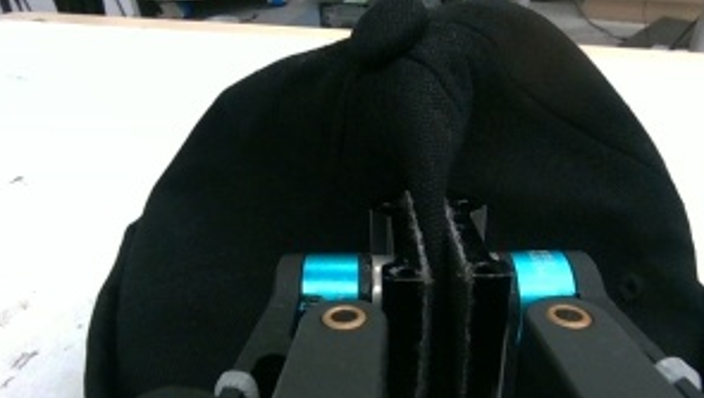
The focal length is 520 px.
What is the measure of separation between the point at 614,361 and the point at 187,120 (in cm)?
32.6

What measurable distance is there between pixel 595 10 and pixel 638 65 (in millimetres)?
2351

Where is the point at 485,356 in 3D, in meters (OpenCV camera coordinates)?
(0.022, 0.026, 0.083)

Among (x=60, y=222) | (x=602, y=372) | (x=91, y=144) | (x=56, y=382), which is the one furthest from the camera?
(x=91, y=144)

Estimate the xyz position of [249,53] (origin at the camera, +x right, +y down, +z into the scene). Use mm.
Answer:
(-86, -122, 441)

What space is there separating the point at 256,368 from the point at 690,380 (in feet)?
0.181

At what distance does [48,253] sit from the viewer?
0.244 metres

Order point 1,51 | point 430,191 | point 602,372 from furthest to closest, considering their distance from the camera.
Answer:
point 1,51, point 430,191, point 602,372

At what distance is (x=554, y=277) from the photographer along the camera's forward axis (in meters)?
0.081

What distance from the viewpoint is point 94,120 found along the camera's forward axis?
35.8 cm

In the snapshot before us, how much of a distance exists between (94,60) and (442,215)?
442mm

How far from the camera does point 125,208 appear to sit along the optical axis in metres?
0.269

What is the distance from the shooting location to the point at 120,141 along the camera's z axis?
32.9cm

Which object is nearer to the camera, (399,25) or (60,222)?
(399,25)

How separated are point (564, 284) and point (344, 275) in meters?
0.035

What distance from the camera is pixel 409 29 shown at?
0.428 feet

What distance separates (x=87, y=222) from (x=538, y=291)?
243 mm

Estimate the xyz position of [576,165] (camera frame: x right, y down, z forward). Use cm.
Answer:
(6.0, -0.9, 13.7)

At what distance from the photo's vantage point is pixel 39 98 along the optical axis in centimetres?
39.5

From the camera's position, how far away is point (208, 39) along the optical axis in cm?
47.9

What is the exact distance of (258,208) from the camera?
161mm

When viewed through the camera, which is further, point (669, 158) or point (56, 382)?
point (669, 158)

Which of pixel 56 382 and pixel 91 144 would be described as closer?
pixel 56 382
